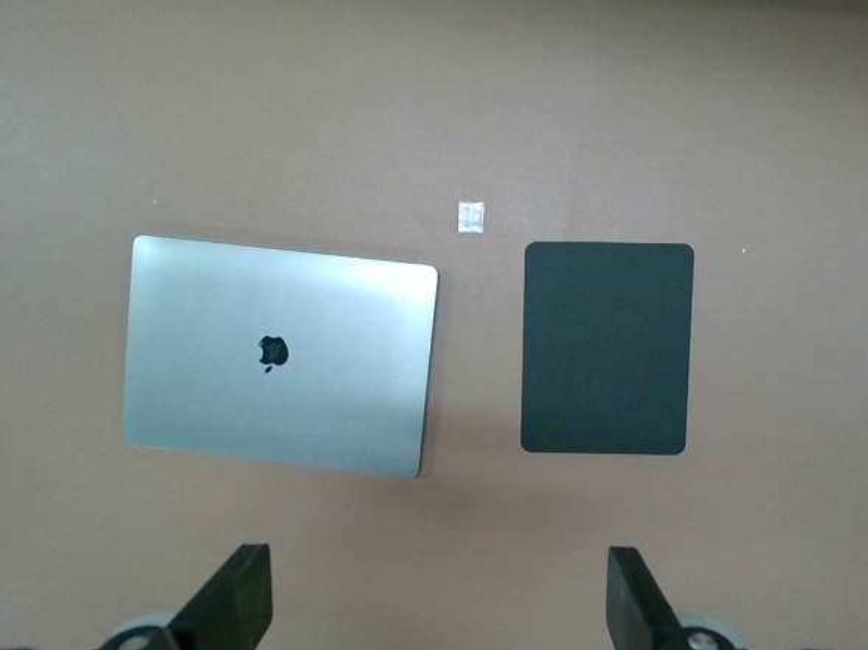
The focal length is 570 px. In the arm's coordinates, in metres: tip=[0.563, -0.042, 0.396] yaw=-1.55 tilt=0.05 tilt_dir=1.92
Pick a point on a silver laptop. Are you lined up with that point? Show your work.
Silver laptop: pixel (280, 355)
Going straight down, the gripper lands at: (485, 364)
Error right in the picture: about -0.201 m
Error up in the picture: about 0.012 m
Picture right, in the arm's axes = (cos(yaw), sin(yaw)) = (cos(-1.55), sin(-1.55)) = (0.021, -1.000)
Picture up, in the arm's axes = (-sin(yaw), cos(yaw)) = (1.000, 0.021)
Move = error right * picture right + error up * picture up = -0.201 * (0.021, -1.000) + 0.012 * (1.000, 0.021) = (0.008, 0.201) m
Goal = tip + move = (0.563, -0.042) + (0.008, 0.201) = (0.571, 0.159) m
Length of the move = sqrt(0.008^2 + 0.201^2) = 0.201 m
Lined up (within 0.02 m)? 0.201 >= 0.02, so no
